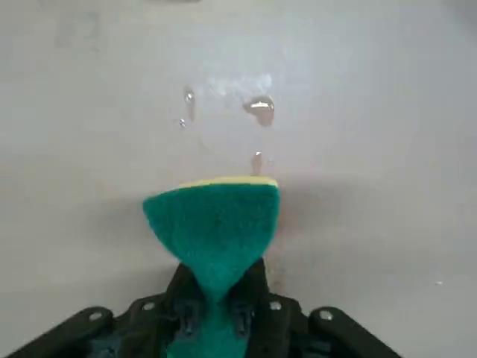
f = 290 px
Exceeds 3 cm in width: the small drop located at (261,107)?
no
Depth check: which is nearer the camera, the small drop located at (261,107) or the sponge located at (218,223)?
the sponge
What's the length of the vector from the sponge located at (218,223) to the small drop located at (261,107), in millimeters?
approx. 91 mm
